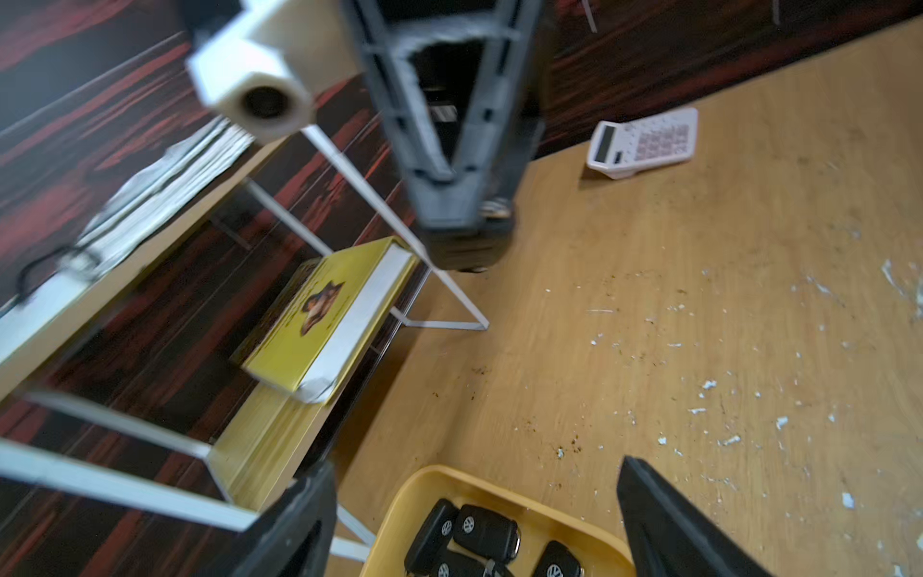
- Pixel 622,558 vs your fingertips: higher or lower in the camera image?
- Lower.
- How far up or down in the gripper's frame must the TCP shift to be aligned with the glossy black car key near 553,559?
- Down by 19.5 cm.
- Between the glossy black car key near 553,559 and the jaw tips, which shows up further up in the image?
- The jaw tips.
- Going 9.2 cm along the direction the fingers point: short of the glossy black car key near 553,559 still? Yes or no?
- No.
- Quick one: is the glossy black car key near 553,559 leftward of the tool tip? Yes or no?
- No.
